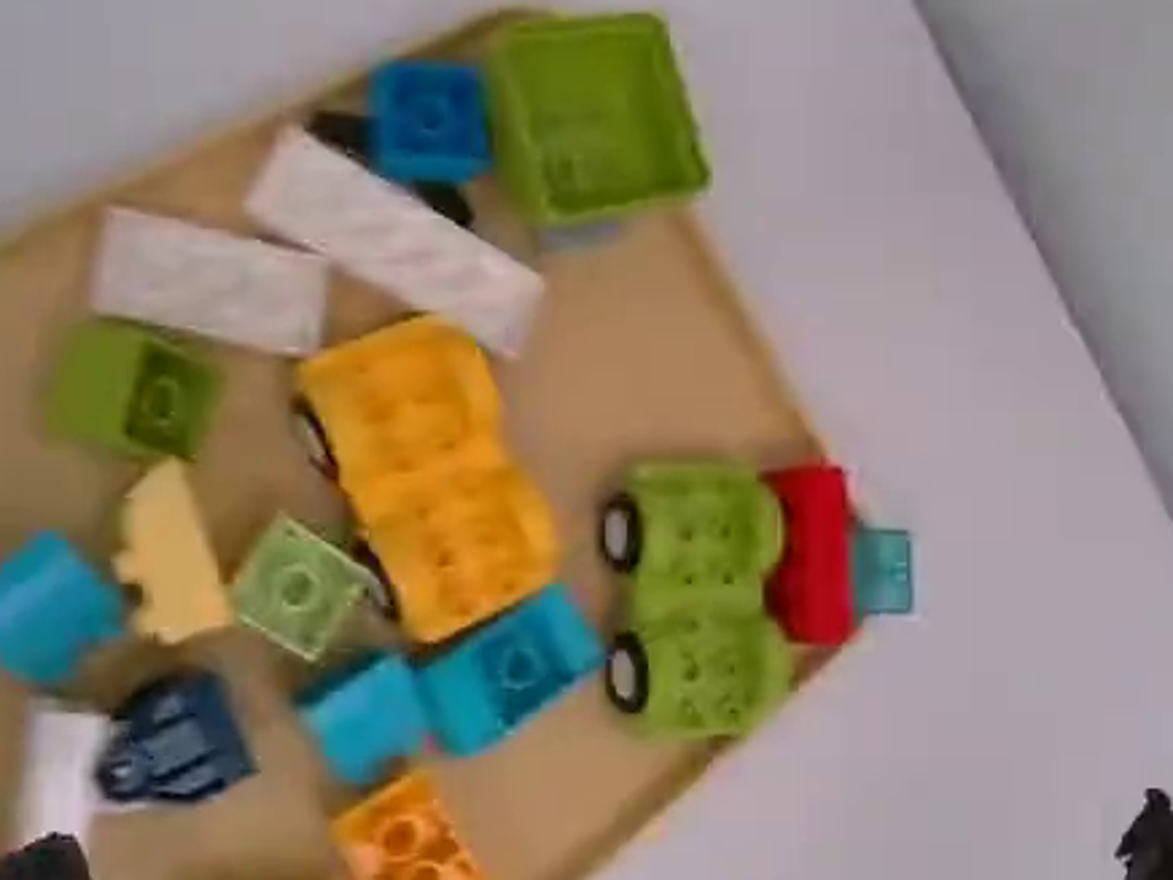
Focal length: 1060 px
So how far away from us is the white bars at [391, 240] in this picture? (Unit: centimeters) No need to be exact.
34 cm
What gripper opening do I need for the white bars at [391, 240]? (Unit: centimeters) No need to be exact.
3 cm
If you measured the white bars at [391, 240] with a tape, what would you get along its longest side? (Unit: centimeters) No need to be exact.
10 cm
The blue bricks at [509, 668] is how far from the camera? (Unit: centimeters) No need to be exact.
34 cm
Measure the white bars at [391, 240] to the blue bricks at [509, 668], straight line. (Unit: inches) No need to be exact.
6 in
